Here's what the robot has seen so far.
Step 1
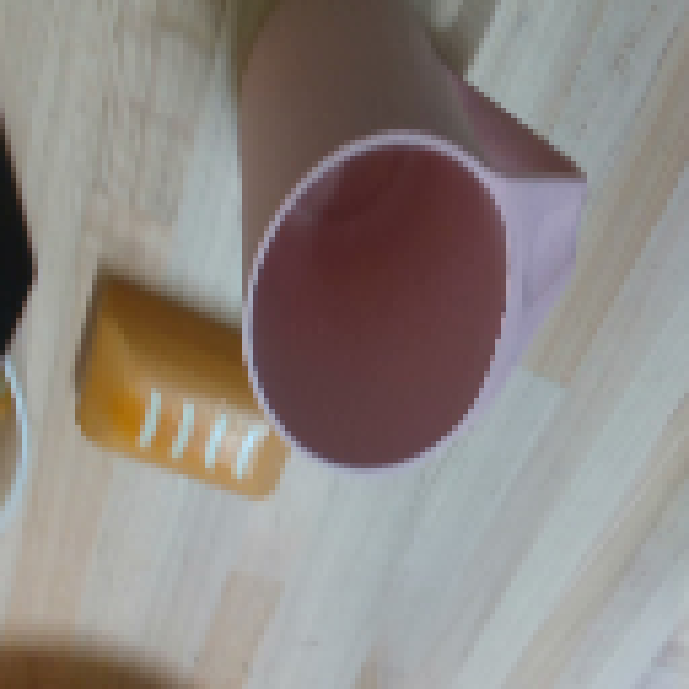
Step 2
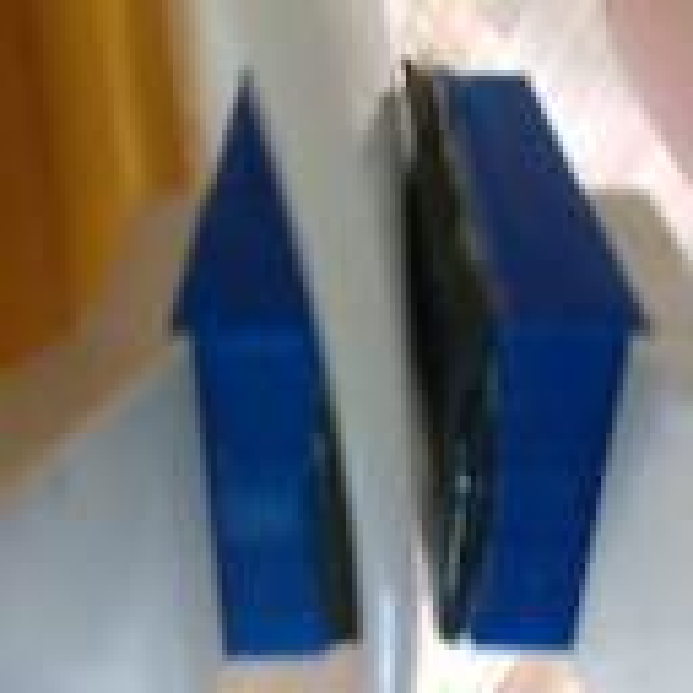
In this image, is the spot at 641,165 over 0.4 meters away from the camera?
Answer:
No.
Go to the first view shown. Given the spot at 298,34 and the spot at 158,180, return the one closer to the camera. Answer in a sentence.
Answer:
In the depth comparison of the spot at 298,34 and the spot at 158,180, the closer one is the spot at 298,34.
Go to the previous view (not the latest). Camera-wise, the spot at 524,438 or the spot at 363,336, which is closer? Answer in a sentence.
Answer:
Comparing the spot at 524,438 with the spot at 363,336, the nearer to the camera is the spot at 363,336.
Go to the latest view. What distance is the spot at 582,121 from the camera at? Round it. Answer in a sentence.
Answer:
The z-distance from the camera to the spot at 582,121 is 0.27 meters.
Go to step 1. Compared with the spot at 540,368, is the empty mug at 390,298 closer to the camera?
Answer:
Yes.
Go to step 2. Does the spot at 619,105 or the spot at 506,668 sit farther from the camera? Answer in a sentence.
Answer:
Between the spot at 506,668 and the spot at 619,105, the one that lies farther from the camera is the spot at 506,668.
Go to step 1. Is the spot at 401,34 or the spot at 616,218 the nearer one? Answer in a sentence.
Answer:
When the spot at 401,34 and the spot at 616,218 are compared by distance to the camera, the closer is the spot at 401,34.
